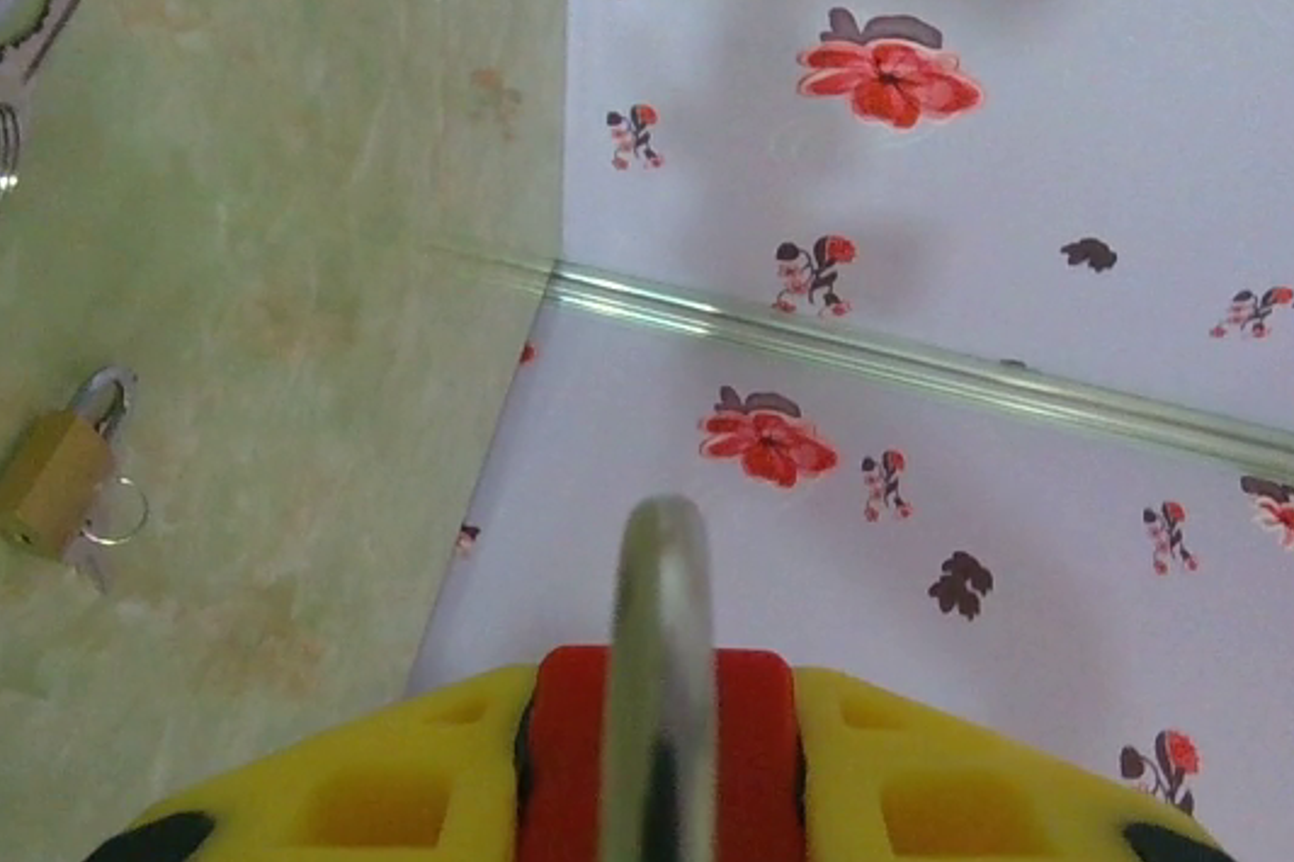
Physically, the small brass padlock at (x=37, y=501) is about 4.4 cm in length.
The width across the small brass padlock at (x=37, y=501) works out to 2.1 cm.
